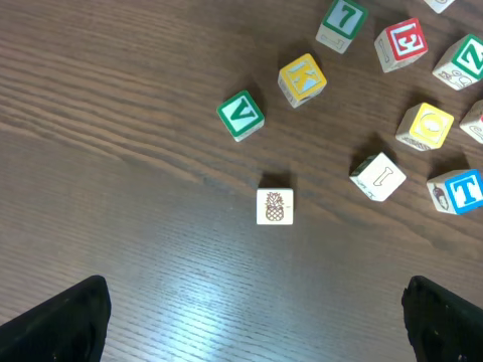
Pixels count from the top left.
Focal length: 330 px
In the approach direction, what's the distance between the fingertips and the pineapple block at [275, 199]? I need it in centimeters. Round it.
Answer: The pineapple block at [275, 199]: 17 centimeters.
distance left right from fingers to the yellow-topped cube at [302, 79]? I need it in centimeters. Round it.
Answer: 4 centimeters right, roughly.
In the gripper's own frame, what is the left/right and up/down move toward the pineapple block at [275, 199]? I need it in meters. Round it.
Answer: It's 0.02 meters right and 0.06 meters down.
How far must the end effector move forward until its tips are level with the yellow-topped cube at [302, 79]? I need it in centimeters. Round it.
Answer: 21 centimeters more.
